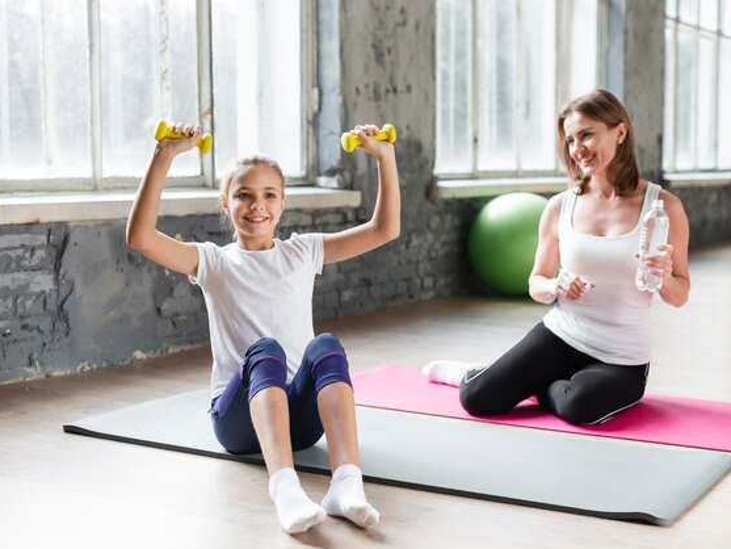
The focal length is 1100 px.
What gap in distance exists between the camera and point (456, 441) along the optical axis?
3096mm

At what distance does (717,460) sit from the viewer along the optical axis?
9.45 ft

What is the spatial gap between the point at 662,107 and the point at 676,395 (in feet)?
21.3

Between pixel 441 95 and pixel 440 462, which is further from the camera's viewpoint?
pixel 441 95

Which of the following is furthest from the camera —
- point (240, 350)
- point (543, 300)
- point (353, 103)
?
point (353, 103)

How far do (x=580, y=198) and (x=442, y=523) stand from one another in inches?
57.3

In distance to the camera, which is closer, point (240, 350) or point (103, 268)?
point (240, 350)

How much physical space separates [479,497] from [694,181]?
27.4 ft

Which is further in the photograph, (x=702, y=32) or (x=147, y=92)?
(x=702, y=32)

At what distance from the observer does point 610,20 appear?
348 inches

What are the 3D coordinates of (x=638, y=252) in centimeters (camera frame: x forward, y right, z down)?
(318, 79, -6)

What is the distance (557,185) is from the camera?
7.75 m

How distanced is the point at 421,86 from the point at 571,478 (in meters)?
3.94

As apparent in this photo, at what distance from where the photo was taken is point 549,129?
326 inches

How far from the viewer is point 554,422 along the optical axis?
334 cm

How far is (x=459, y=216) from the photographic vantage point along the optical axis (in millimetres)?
6802

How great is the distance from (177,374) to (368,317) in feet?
5.74

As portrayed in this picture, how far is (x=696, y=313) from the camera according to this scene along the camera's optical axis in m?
5.79

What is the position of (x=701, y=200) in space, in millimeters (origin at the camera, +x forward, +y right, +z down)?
(10686, 3253, -718)

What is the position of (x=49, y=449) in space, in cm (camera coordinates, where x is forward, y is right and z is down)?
(304, -88, 49)

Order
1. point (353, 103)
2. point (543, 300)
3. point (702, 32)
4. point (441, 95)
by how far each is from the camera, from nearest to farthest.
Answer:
point (543, 300), point (353, 103), point (441, 95), point (702, 32)

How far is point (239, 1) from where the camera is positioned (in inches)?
210

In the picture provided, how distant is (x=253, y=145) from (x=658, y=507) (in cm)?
342
